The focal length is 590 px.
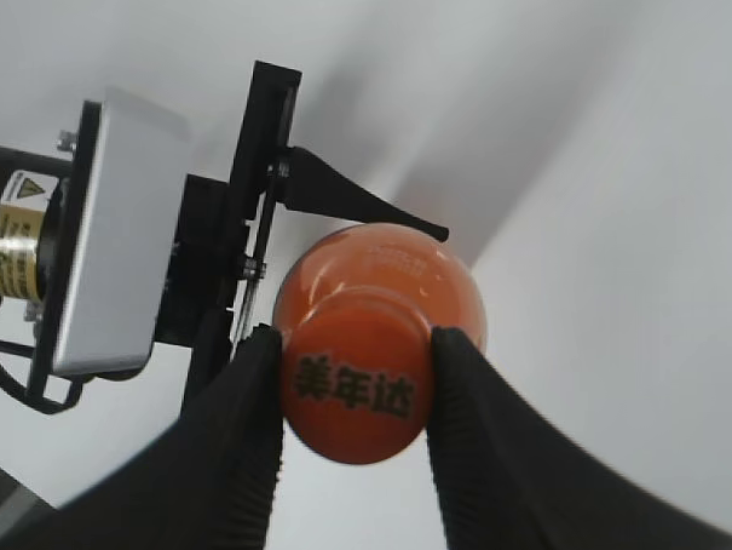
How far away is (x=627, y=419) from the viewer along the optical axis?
33.8 centimetres

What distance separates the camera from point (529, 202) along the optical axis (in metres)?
0.336

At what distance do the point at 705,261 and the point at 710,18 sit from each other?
0.130 meters

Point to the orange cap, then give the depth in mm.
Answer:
(356,391), 110 mm

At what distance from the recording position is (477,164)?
0.338m

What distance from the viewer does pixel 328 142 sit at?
349 millimetres

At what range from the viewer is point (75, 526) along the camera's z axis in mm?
63

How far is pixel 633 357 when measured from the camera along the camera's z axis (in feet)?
1.099

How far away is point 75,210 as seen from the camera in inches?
5.86

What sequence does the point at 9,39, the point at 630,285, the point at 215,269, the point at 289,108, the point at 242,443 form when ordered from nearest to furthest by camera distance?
1. the point at 242,443
2. the point at 215,269
3. the point at 289,108
4. the point at 630,285
5. the point at 9,39

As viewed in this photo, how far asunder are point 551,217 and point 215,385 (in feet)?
0.908

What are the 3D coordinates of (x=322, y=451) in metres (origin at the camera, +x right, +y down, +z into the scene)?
(-0.008, 0.033, 0.113)

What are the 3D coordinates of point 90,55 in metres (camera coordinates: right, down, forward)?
(-0.170, -0.136, 0.364)

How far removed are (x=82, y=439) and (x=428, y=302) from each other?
0.322m

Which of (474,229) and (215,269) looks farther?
(474,229)

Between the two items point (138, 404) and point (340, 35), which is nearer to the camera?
point (340, 35)

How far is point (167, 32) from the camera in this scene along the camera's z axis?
357 mm

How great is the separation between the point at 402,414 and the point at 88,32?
354 millimetres
